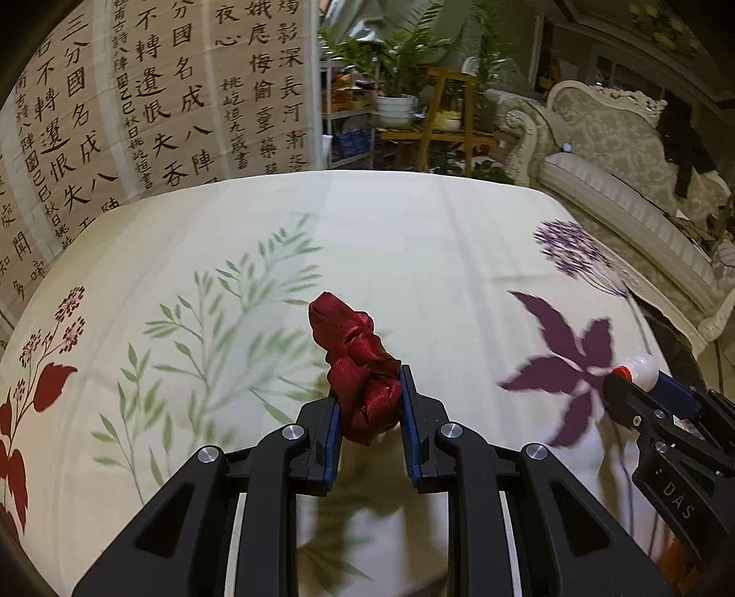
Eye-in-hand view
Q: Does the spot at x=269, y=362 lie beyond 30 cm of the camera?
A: no
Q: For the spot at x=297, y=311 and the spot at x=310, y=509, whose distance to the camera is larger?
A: spot at x=297, y=311
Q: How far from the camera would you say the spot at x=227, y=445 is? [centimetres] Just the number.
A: 11.7
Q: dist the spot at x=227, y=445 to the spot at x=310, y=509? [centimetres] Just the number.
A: 5.2
